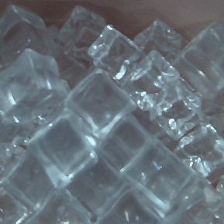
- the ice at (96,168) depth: 164 mm
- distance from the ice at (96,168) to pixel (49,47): 60 mm
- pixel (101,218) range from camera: 166 mm
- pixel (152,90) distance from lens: 168 mm
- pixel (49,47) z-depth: 165 mm
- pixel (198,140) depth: 173 mm
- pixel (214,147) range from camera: 175 mm
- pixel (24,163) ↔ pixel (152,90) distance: 68 mm
